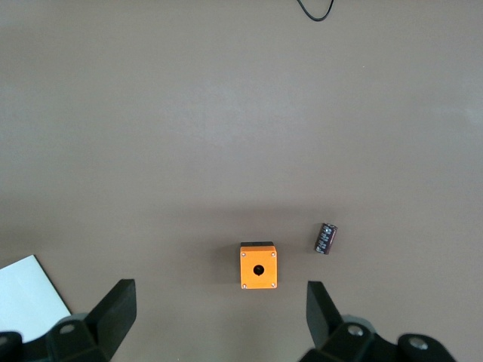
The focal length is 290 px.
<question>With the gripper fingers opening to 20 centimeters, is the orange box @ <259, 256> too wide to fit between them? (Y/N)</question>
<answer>N</answer>
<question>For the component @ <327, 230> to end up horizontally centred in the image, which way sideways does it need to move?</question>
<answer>left</answer>
